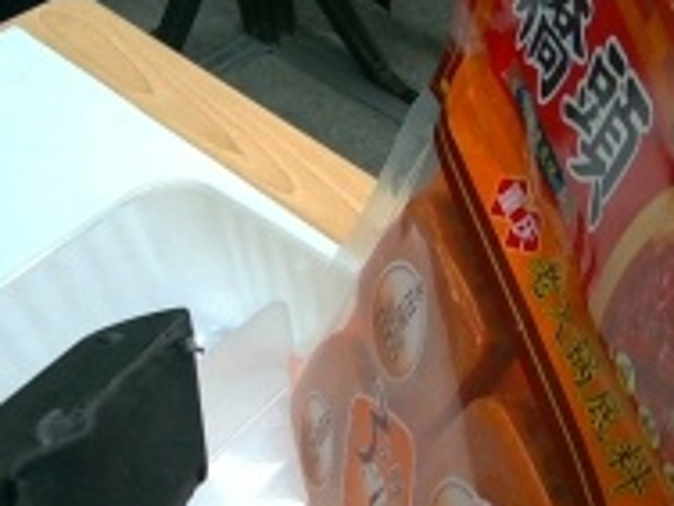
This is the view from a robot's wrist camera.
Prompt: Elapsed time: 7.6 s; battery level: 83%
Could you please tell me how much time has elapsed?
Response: The elapsed time is 7.6 seconds.

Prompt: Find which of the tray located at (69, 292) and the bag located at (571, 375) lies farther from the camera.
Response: tray

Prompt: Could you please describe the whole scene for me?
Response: Food packaging in red and orange, printed with Chinese characters, fills the right side of the view, with a translucent plastic tray or bin beside it. A dark, angular piece, probably part of the gripper, juts in at the lower left. Behind them are a white surface, a strip of light wood and a dark, shadowy background.

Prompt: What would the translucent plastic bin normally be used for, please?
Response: Holding or storing items

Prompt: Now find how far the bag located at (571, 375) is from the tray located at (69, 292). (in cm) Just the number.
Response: 22.7

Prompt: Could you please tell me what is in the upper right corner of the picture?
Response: A red food package with Chinese writing

